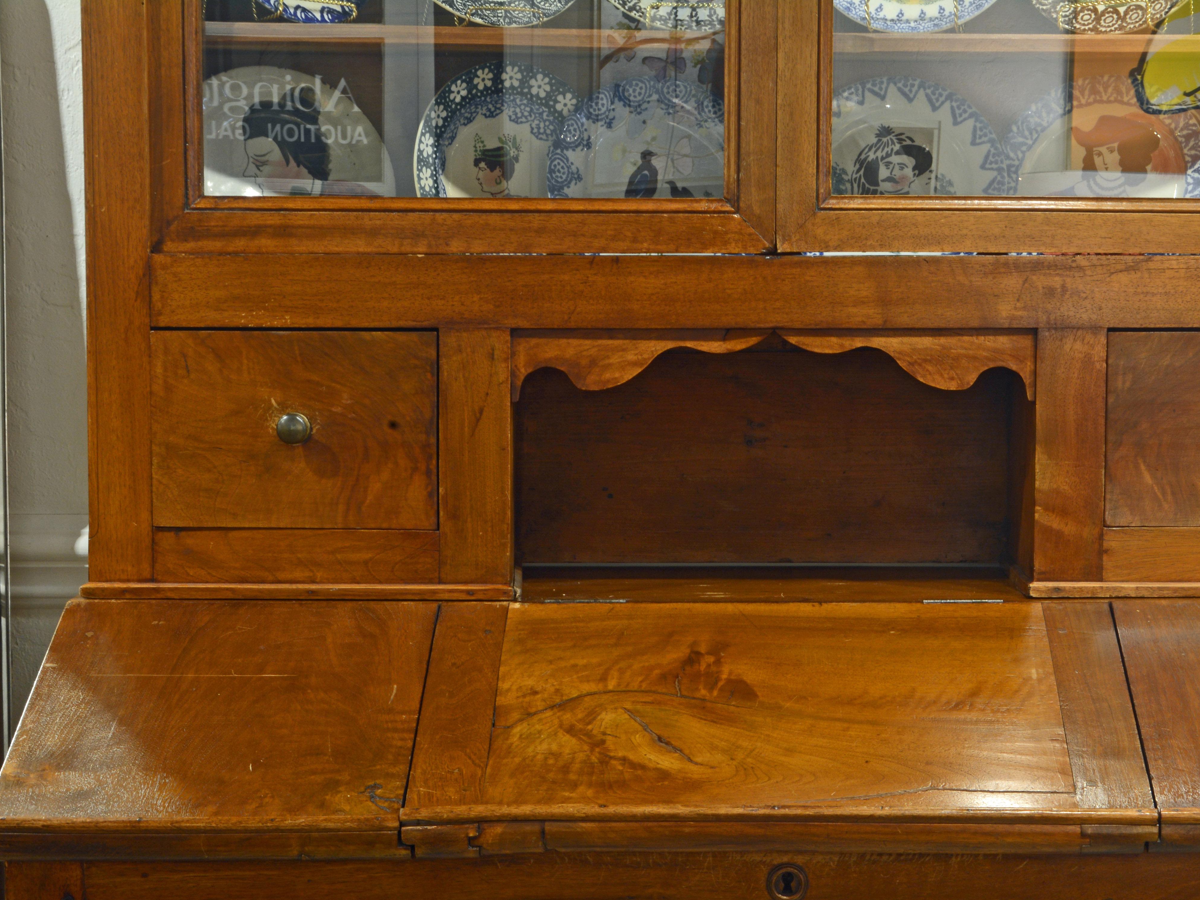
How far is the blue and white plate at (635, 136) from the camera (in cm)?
124.5
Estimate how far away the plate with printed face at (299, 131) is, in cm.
123.1
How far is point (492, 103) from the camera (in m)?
1.256
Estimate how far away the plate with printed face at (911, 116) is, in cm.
125.5
